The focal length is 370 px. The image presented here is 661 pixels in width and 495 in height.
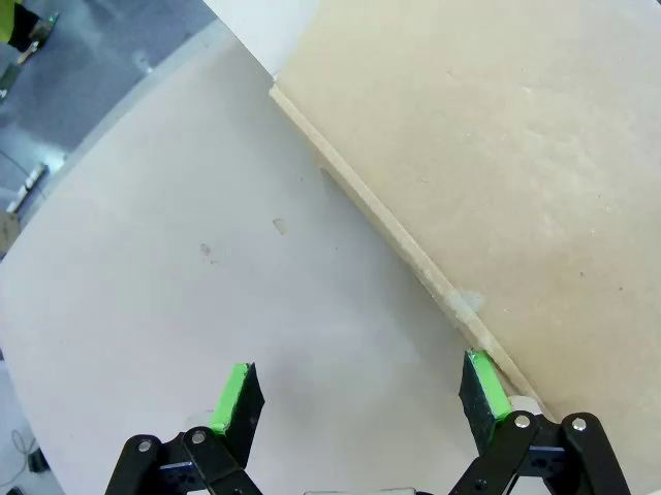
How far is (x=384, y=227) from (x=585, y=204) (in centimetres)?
7.4

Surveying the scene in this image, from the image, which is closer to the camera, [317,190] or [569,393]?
[569,393]

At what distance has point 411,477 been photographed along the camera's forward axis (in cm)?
21.9

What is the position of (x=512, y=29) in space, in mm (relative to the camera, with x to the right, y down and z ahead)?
(56, -69, 91)

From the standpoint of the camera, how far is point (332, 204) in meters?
0.254

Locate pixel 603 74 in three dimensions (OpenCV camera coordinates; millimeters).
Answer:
(79, -52, 79)

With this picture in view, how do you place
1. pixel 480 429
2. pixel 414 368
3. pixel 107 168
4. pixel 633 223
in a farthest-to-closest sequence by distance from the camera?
pixel 107 168, pixel 414 368, pixel 480 429, pixel 633 223

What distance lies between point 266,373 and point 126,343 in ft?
0.418

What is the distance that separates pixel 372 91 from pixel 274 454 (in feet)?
0.778

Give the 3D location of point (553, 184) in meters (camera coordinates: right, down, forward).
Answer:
(0.068, -0.021, 0.099)

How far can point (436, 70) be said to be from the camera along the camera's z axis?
4.36 inches

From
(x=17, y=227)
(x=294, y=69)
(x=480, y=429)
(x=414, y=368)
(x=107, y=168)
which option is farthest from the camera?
(x=17, y=227)

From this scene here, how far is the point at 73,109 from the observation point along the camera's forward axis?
1.452 m

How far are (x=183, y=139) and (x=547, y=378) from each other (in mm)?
299

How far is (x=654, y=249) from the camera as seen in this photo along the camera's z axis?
0.271 ft

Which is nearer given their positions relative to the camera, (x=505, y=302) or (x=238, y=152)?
(x=505, y=302)

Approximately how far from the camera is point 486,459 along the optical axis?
0.079m

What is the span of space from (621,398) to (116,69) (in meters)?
1.976

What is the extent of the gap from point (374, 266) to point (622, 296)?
0.536ft

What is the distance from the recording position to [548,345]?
0.370ft

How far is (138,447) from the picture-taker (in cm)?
8.8

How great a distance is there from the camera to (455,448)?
0.217m

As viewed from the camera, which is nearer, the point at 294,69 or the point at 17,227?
the point at 294,69
